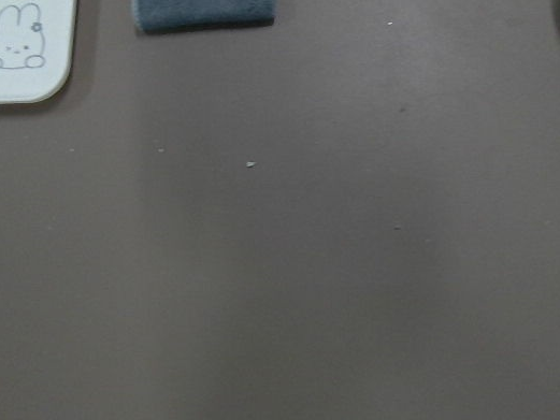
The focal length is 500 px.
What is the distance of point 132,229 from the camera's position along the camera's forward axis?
1.341 feet

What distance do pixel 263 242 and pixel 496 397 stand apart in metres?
0.204

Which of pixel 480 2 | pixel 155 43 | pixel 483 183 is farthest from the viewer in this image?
pixel 155 43

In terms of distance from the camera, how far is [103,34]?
0.444 m

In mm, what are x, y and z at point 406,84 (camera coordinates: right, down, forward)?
(102, -101, 399)

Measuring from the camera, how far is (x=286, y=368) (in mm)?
372

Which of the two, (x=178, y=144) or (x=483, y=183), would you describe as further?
(x=178, y=144)

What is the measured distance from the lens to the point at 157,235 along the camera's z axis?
405 millimetres

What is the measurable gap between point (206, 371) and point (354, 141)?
0.213 meters

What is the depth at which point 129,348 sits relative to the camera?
1.286ft

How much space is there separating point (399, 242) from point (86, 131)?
277mm

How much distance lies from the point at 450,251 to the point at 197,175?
0.209m

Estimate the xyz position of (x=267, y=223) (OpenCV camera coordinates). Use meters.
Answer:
(-0.010, 0.011, 0.394)

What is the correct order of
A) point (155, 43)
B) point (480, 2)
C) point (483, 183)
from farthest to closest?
1. point (155, 43)
2. point (480, 2)
3. point (483, 183)

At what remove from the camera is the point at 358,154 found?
394 mm

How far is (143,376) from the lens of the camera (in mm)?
386

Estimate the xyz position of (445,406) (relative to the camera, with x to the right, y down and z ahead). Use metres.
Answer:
(0.119, 0.142, 0.352)

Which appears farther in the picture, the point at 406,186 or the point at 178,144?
the point at 178,144

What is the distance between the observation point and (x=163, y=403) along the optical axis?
0.381 metres

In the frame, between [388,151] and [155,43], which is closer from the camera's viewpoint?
[388,151]

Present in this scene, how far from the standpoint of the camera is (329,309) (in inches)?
14.78

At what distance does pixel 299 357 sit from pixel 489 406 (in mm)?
140

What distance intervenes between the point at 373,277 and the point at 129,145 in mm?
229
